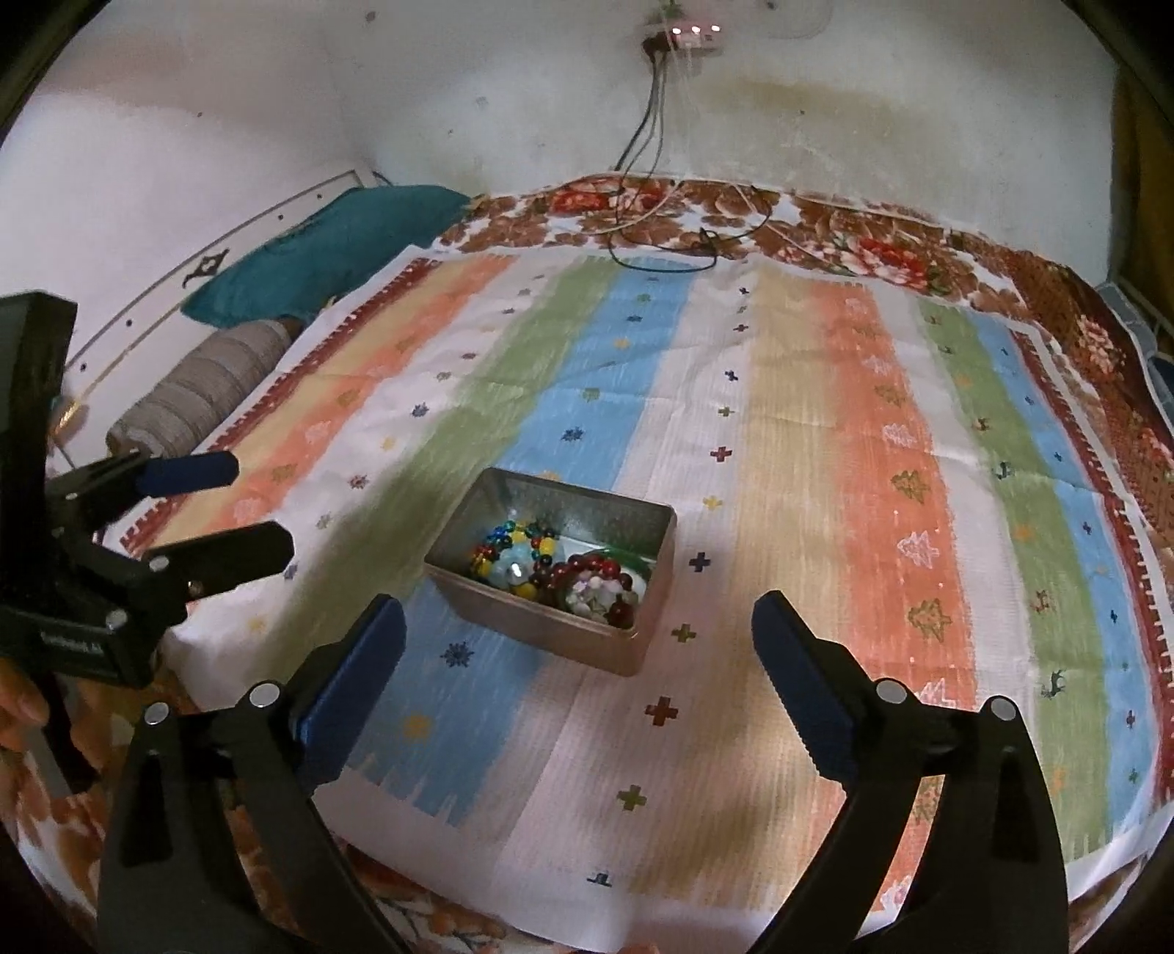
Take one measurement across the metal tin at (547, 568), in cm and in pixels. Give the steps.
True size ~ 11.0 cm
Opposite edges: (523, 642), (576, 486)
Apparent size = sqrt((576 - 523)**2 + (642 - 486)**2) = 165 px
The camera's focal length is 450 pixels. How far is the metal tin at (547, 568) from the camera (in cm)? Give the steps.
Distance from the camera = focal length * true size / apparent size = 450 * 11.0 / 165 = 30.0 cm
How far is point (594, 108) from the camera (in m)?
0.787
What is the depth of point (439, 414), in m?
0.479
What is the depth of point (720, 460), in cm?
38.5
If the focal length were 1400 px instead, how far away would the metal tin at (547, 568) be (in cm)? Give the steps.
Distance from the camera = focal length * true size / apparent size = 1400 * 11.0 / 165 = 93.3 cm
